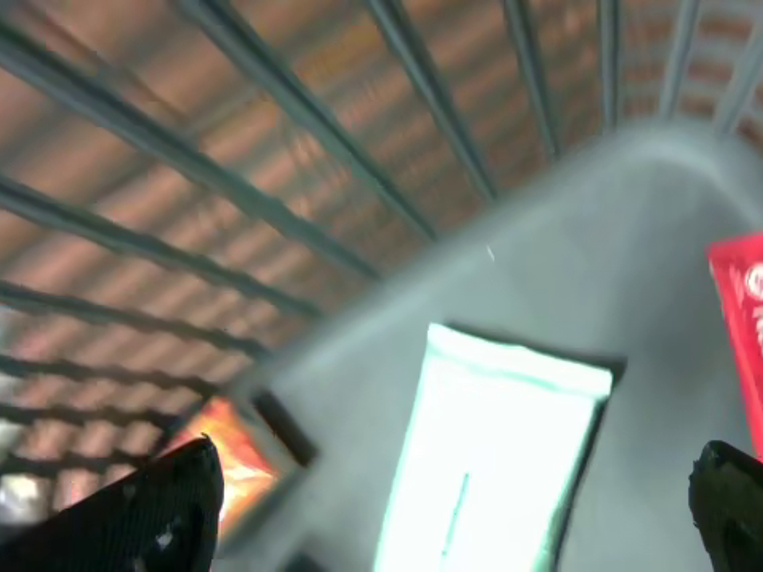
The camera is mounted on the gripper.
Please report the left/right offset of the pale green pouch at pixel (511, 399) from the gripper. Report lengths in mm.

Right: 28 millimetres.

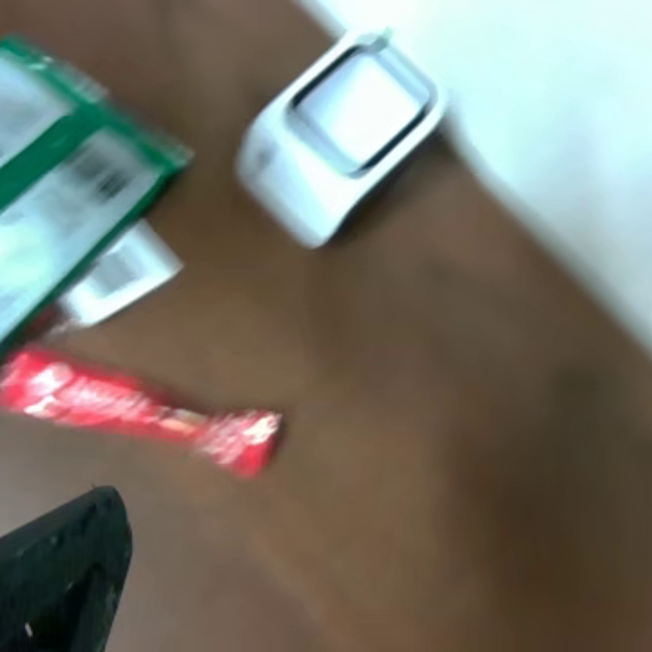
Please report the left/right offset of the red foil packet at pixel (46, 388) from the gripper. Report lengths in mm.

Left: 212 millimetres.

